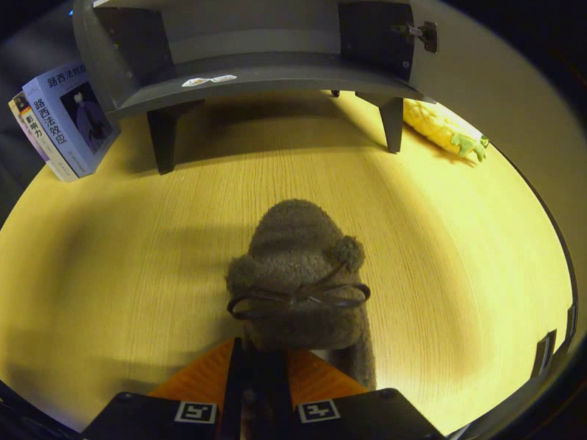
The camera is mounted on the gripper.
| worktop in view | Yes. |
